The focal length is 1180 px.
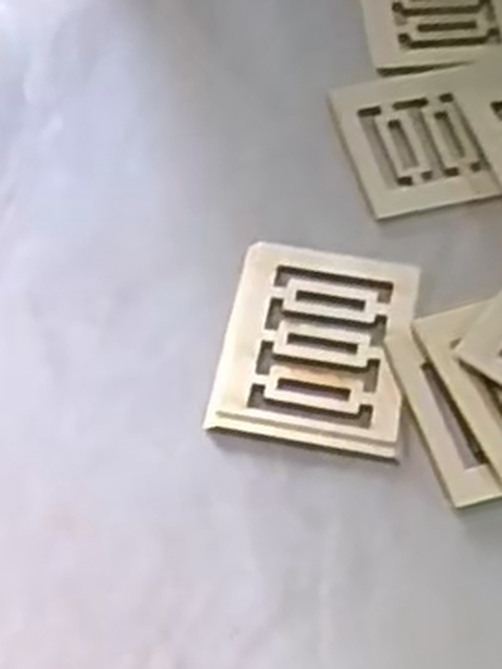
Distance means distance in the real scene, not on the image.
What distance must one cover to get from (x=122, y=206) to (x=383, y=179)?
9.9 cm

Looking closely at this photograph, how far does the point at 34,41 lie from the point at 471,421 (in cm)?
25.0

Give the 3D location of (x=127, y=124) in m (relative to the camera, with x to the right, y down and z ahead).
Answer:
(-0.049, -0.082, 0.480)

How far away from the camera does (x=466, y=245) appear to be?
1.444 ft

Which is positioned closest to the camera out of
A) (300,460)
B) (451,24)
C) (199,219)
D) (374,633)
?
(374,633)

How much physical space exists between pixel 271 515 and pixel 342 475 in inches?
1.12

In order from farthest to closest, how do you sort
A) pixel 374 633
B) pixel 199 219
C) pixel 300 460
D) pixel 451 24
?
pixel 451 24, pixel 199 219, pixel 300 460, pixel 374 633

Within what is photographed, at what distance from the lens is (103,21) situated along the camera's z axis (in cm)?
51.3

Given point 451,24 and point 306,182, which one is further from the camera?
point 451,24

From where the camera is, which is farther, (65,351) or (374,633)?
(65,351)

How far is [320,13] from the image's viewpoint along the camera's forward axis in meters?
0.51

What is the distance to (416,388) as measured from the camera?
401 mm

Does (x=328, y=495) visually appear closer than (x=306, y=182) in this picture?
Yes

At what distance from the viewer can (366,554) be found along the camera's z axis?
1.214 ft

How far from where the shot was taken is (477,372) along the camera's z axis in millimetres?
399

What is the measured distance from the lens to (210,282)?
435mm

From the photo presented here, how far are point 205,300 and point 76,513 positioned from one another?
0.10 m

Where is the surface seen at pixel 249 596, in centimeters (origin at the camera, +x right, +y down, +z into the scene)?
(0.0, 8.1, 36.2)

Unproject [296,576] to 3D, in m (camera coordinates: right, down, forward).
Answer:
(0.015, 0.076, 0.367)

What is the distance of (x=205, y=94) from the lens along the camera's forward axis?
0.49 meters

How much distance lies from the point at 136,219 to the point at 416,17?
153 mm

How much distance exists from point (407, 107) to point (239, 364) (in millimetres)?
137

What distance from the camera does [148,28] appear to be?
0.51 metres
